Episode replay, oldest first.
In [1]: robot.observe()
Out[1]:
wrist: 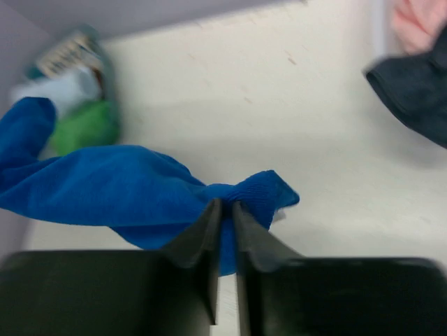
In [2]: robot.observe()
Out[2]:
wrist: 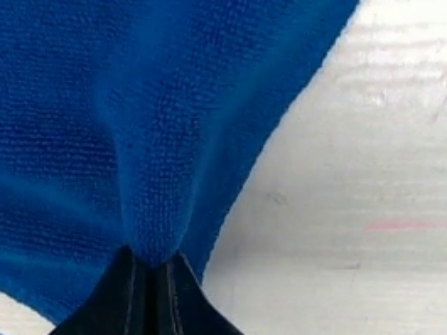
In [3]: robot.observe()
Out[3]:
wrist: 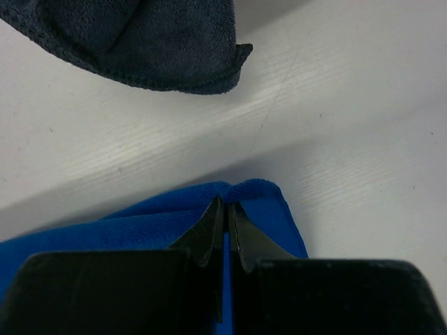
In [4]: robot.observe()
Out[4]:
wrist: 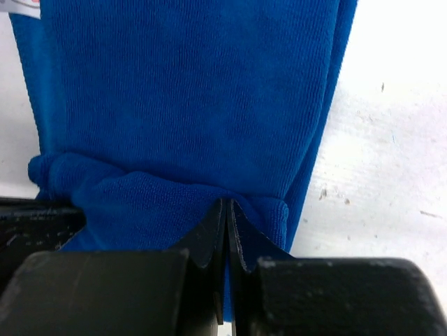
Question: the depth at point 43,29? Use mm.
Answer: I'd say 135 millimeters.

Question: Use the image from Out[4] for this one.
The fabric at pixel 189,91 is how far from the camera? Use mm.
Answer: Depth: 135 millimeters.

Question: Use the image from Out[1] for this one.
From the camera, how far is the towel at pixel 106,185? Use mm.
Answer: I'd estimate 202 millimeters.

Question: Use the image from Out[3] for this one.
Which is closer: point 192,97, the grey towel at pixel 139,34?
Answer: The closer one is the grey towel at pixel 139,34.

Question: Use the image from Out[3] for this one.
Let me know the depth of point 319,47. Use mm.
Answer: It's 217 millimeters away.

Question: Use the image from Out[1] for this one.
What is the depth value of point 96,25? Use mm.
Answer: Somewhere near 702 millimeters.

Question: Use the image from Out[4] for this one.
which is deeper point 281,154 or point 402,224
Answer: That's point 402,224.

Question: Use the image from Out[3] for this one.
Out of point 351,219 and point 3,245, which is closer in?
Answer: Point 351,219 is closer to the camera.

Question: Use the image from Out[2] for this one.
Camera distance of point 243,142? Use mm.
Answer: It's about 142 millimeters away.

